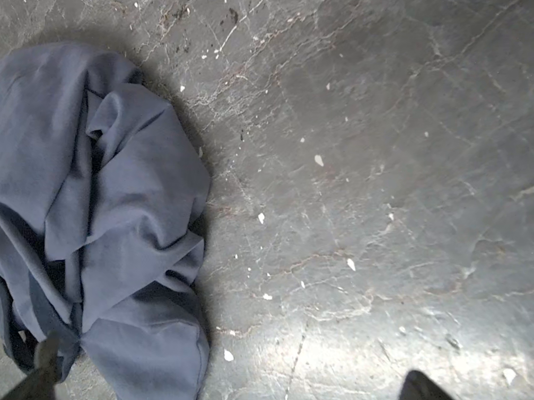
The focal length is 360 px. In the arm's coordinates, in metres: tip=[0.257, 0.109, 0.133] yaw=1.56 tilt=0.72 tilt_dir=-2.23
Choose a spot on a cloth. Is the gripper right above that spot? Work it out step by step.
Cloth: pixel (83, 189)
Where the gripper would land: (355, 267)
Gap right in the image ≈ -0.176 m
Gap up in the image ≈ 0.036 m
Image right, in the arm's axes = (cos(yaw), sin(yaw)) = (cos(1.56), sin(1.56)) = (0.011, 1.000)
Image up, in the arm's axes = (-sin(yaw), cos(yaw)) = (-1.000, 0.011)
Move = gap right × image right + gap up × image up = -0.176 × (0.011, 1.000) + 0.036 × (-1.000, 0.011) = (-0.038, -0.176) m
Goal = tip + move = (0.257, 0.109) + (-0.038, -0.176) = (0.219, -0.067) m
Distance to move = √((-0.038)² + (-0.176)²) = 0.180 m
Lined up (within 0.02 m)? 0.180 ≥ 0.02, so no
